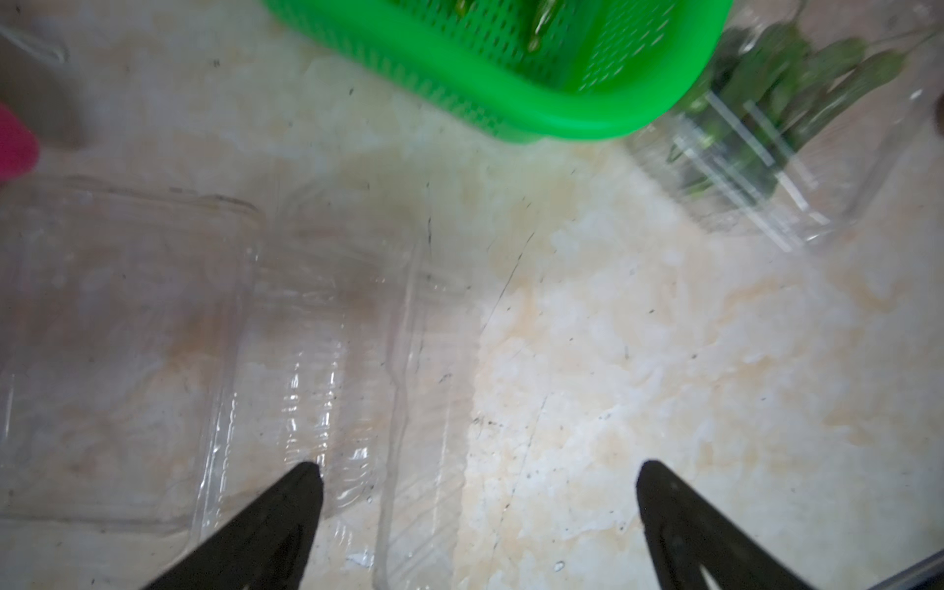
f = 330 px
[request] How far are the pincers' tips from the container at pixel (834, 177)? Report lengths in centimeters. Roughly is fine. Reply in plain English.
[reply] About 35 centimeters.
[request] How far are the pincers' tips from the green basket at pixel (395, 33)? Report lengths in centimeters. Roughly is fine. Reply in plain English.
[reply] About 14 centimeters.
